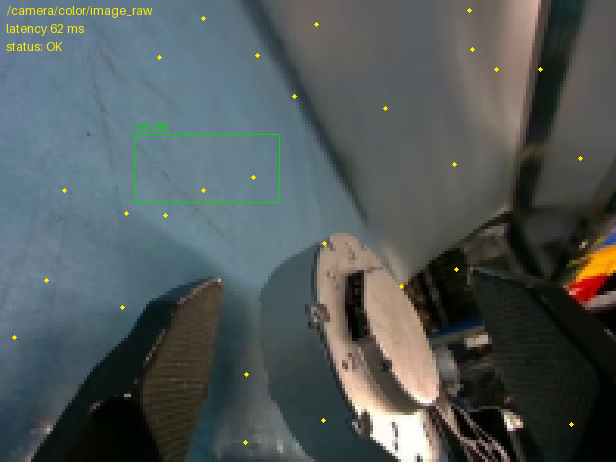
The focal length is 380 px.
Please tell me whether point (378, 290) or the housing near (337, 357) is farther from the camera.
Point (378, 290).

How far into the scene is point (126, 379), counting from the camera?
Depth: 62 millimetres.

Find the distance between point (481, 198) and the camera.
819 millimetres or so.

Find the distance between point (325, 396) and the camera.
Estimated at 106 millimetres.

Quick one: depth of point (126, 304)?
The camera is 118 millimetres from point (126, 304).

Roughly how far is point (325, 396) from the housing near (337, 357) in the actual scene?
They're about 11 millimetres apart.

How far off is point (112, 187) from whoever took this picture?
Estimated at 131 millimetres.

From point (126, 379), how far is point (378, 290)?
Roughly 104 millimetres in a straight line.

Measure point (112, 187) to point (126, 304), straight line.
approx 42 millimetres

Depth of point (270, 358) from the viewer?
It's roughly 117 millimetres from the lens.

